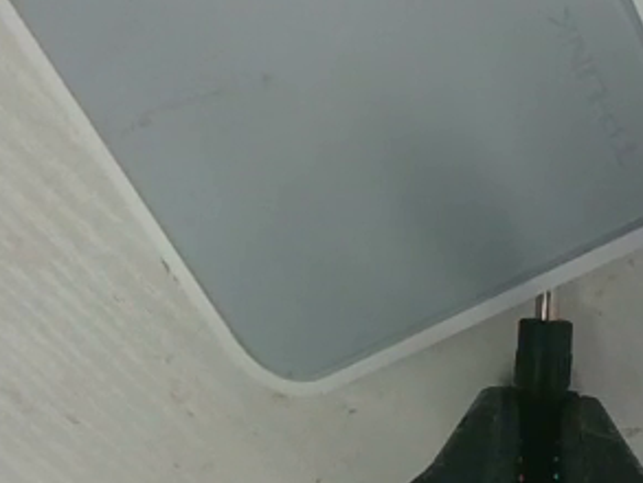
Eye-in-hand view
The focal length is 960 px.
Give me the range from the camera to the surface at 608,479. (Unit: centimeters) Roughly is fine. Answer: Around 10 cm.
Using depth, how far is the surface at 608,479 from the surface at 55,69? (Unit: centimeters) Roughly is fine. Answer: About 9 cm, straight-line.
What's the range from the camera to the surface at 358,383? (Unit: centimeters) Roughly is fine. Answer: Close to 15 cm.
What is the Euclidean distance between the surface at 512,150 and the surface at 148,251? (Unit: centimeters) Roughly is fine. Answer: I get 6 cm.
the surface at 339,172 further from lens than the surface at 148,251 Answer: no
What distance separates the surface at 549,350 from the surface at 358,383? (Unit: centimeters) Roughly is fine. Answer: It comes to 3 cm.
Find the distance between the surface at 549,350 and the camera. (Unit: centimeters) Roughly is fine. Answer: Around 14 cm.
